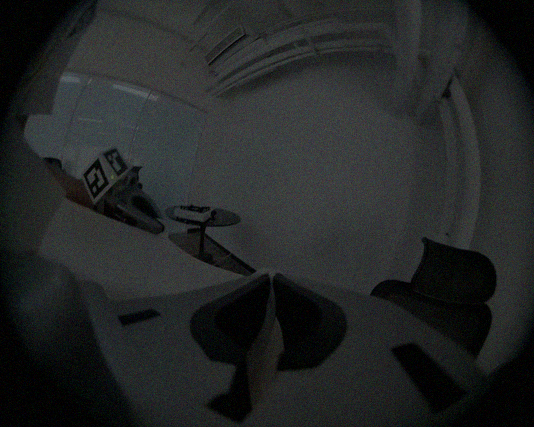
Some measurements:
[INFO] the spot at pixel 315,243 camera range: 1.13 m
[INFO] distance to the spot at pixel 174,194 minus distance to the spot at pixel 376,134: 1.11 m
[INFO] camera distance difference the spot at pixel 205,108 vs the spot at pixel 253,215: 0.26 m
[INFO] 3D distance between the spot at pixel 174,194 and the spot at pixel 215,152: 1.08 m
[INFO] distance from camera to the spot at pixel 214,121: 2.05 m
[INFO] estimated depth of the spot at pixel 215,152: 2.13 m
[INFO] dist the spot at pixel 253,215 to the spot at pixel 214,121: 2.10 m
